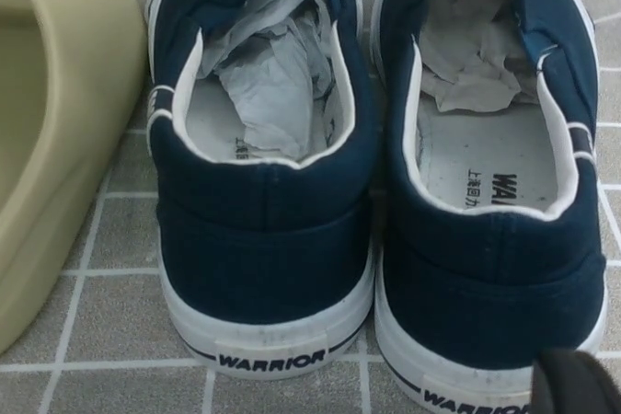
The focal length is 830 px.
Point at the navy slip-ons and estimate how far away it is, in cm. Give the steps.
Location: (264, 240)
Endpoints: (150, 150), (378, 127)
Size in the image = √((378 − 150)² + (150 − 127)²) = 229 px
Actual size ≈ 6.9 cm
Distance from the camera = focal length × actual size ÷ size in the image = 830 × 6.9 ÷ 229 = 25.0 cm
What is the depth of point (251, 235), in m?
0.24
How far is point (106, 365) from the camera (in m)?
0.29
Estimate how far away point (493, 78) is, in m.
0.31
